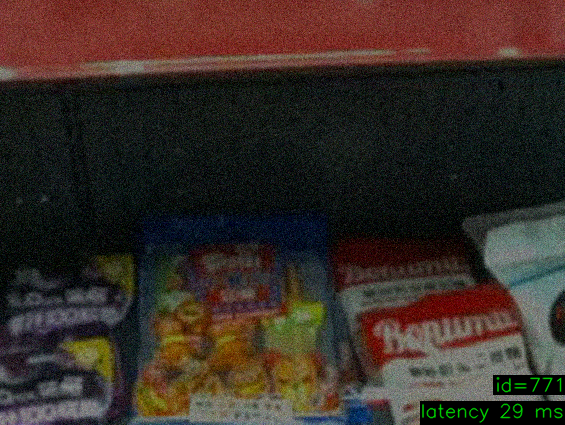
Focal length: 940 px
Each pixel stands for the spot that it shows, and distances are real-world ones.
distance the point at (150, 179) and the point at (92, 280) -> approx. 10 cm
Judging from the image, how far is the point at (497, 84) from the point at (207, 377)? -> approx. 34 cm
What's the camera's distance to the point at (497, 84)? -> approx. 79 cm
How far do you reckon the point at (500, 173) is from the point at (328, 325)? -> approx. 23 cm
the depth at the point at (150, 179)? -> approx. 80 cm
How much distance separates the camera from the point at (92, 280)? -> approx. 77 cm
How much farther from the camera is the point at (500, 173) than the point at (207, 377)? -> approx. 16 cm
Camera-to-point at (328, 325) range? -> approx. 74 cm
